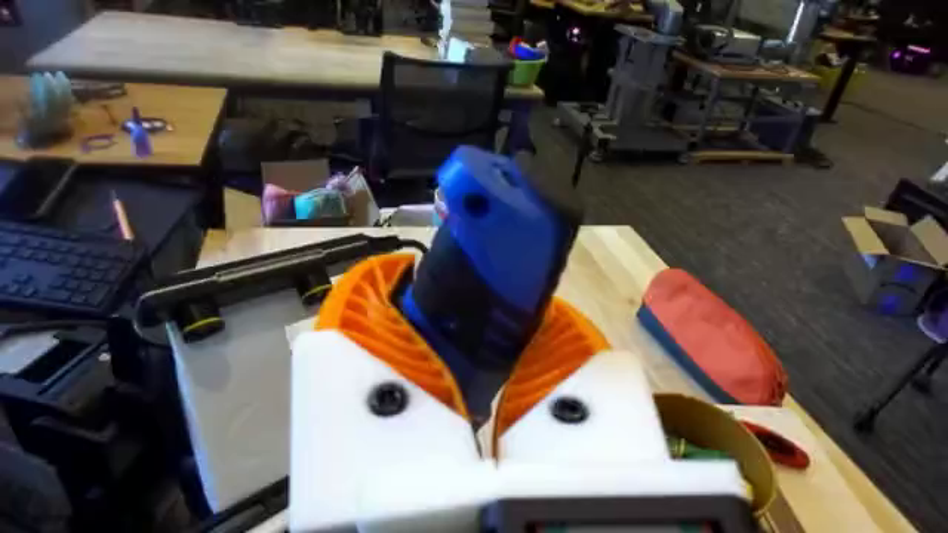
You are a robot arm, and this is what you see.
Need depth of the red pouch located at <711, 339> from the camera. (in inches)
Estimated at 27.7 in.
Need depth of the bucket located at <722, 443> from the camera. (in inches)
Estimated at 21.0 in.
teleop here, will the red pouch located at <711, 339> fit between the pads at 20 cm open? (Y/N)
Y
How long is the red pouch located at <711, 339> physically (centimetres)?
Maybe 23.3 cm.
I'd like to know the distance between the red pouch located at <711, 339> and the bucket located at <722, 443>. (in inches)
It's about 7.7 in.
